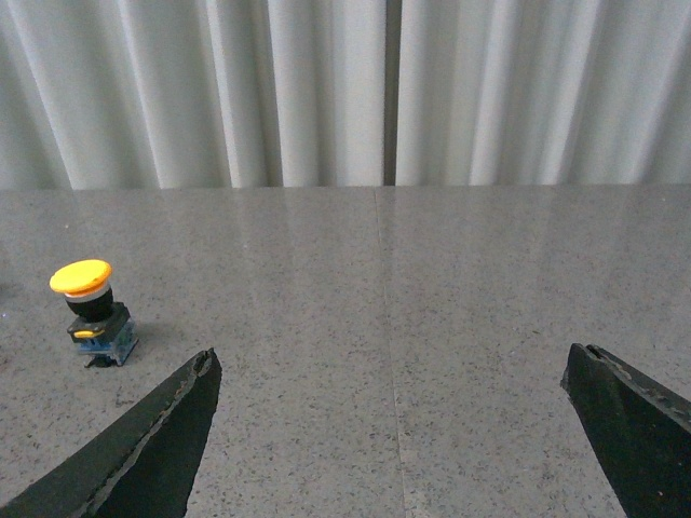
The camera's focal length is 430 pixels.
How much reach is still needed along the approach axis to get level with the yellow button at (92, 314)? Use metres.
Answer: 0.165 metres
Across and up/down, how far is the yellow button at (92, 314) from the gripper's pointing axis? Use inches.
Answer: left 7.4 inches; down 4.4 inches
